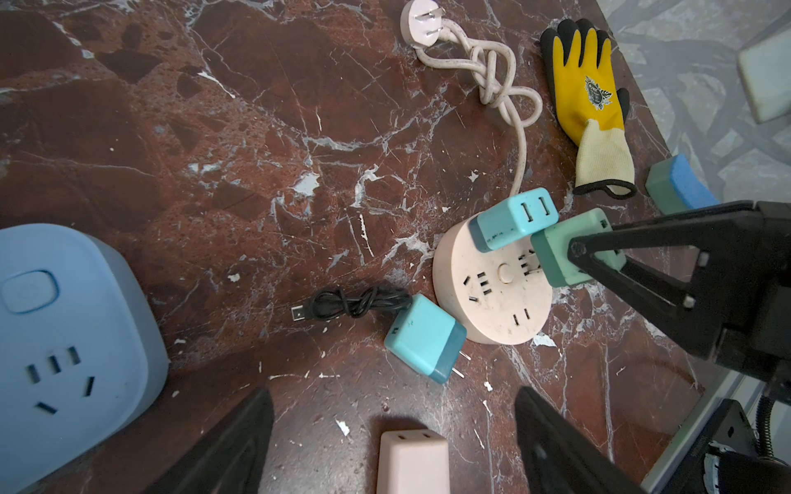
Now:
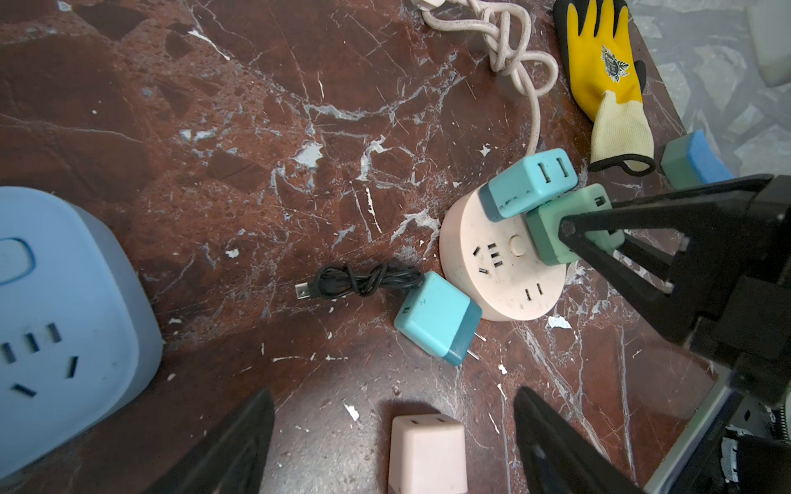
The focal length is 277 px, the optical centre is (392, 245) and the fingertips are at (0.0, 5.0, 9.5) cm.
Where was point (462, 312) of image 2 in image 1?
[447, 333]
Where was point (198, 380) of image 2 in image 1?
[200, 397]
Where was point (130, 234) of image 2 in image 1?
[141, 261]
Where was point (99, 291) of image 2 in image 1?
[114, 316]
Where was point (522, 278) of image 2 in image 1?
[510, 305]
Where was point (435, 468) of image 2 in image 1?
[420, 483]
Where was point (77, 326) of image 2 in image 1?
[94, 349]
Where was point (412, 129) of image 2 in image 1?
[404, 158]
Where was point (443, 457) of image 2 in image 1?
[428, 472]
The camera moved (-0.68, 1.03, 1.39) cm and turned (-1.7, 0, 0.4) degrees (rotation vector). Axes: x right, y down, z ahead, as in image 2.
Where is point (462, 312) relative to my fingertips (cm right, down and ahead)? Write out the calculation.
Match in image 1: (447, 333)
Lens distortion: small
With the camera's turn undone = (447, 333) rotated by (1.7, 0, -0.4) degrees = (447, 324)
Parallax in x = 447 − 462 = -15 px
Pixels from centre = 447 − 392 = 55 px
Depth = (focal length × move right − pixels from centre × move ahead) ÷ parallax = (277 × (-0.68) − 55 × 1.39) ÷ (-15) = (-188.36 − 76.45) ÷ (-15) = -264.81 ÷ (-15) = 17.7 cm
Right of the camera ≈ 4.4 cm
Down from the camera ≈ 4.0 cm
From the fingertips = (right, down, depth) − fingertips = (4.4, 4.0, 17.7) − (0.0, 5.0, 9.5) = (4.4, -1.0, 8.2) cm
Between the fingers? no
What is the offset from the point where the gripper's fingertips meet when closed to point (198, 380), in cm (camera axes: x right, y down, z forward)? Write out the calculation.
Match in image 1: (200, 397)
Lens distortion: small
With the camera's turn undone = (200, 397) rotated by (1.7, 0, -0.4) degrees = (204, 388)
Parallax in y = 388 − 380 = 8 px, too small to triangulate
Depth by eye ≈ 14.3 cm
Right of the camera ≈ -10.0 cm
Down from the camera ≈ 6.5 cm
From the fingertips = (right, down, depth) − fingertips = (-10.0, 6.5, 14.3) − (0.0, 5.0, 9.5) = (-10.0, 1.5, 4.8) cm
Between the fingers? no
